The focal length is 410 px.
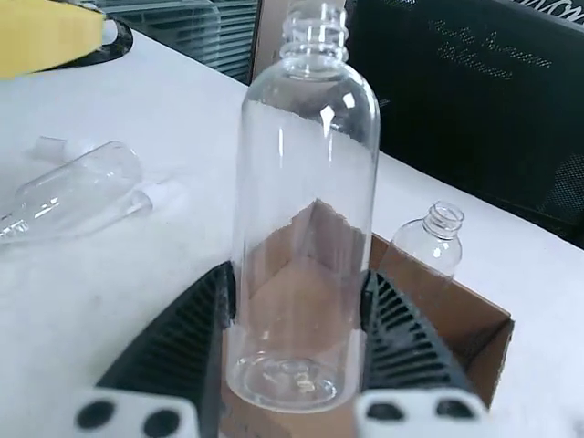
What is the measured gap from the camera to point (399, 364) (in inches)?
3.56

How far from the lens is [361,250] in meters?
0.131

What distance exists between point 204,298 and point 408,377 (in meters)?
0.057

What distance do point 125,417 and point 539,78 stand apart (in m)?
0.601

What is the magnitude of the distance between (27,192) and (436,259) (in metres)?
0.308

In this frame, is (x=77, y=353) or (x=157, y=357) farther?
(x=77, y=353)

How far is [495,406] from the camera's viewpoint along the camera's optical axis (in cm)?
28.2

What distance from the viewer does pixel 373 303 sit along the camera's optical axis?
116mm

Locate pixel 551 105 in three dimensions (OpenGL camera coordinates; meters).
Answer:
(0.329, 0.149, -0.539)

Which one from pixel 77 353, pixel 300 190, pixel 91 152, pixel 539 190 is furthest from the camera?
pixel 539 190

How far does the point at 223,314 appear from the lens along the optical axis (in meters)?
0.112

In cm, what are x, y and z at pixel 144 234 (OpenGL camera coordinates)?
(-12.2, -1.2, -32.5)

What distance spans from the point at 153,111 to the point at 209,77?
0.147 meters

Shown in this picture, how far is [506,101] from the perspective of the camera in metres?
0.568

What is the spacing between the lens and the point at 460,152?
0.648 m

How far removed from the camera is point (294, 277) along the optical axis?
0.414ft

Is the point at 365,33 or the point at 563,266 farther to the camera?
the point at 365,33
